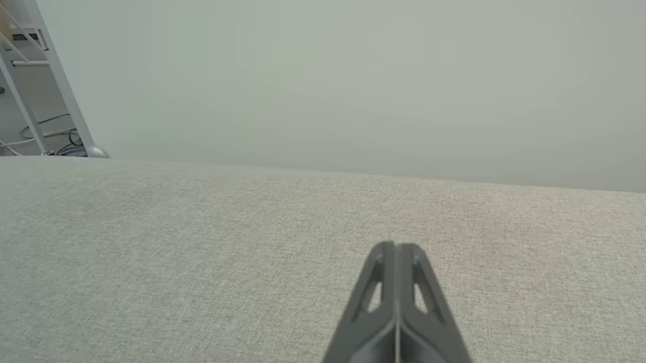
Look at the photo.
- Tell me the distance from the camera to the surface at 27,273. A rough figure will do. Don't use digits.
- Three hundred fifty-three millimetres
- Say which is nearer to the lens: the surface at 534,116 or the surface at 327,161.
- The surface at 534,116
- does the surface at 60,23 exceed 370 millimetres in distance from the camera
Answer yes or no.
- Yes
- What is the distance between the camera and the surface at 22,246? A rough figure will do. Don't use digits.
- Three hundred eighty-seven millimetres
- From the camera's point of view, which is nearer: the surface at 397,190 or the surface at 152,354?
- The surface at 152,354
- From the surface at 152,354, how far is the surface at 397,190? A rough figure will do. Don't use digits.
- Two hundred fifty millimetres
